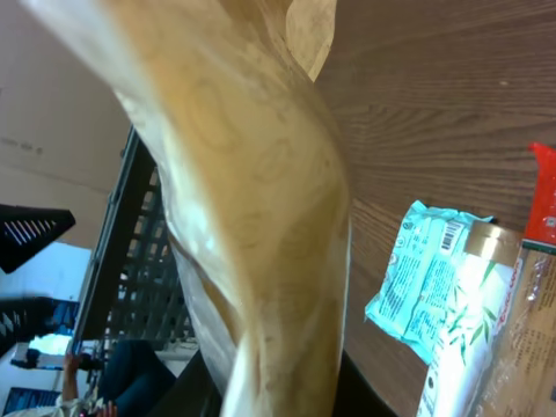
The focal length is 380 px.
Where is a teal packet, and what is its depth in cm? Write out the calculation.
Pixel: (405, 308)
Opposite edges: (396, 337), (451, 209)
Size in pixels = √((451 − 396)² + (337 − 209)²) = 139 px
Real size ≈ 12.7 cm
Distance from the camera = focal length × real size / size in pixels = 380 × 12.7 / 139 = 34.7 cm
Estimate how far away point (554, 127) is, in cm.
29.1
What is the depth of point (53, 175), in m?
0.933
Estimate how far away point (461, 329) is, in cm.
26.1
